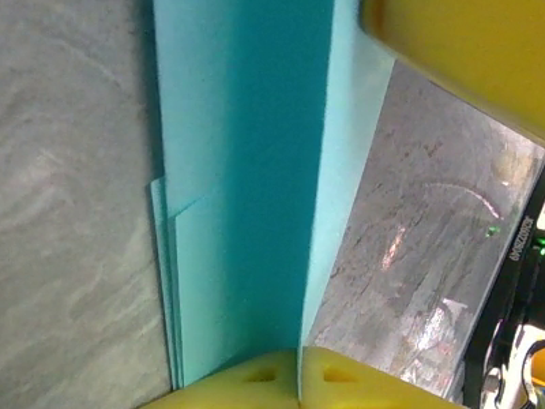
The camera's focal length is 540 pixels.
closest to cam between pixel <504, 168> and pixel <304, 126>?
Closer: pixel <304, 126>

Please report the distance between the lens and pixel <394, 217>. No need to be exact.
140 millimeters.

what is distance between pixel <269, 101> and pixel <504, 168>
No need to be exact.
229 millimeters or so.

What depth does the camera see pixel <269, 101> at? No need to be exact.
It's 63 millimeters away.

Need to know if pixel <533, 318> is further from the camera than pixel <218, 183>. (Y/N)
Y

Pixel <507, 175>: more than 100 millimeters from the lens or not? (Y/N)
Y

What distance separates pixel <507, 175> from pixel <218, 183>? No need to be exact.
242 millimeters or so.

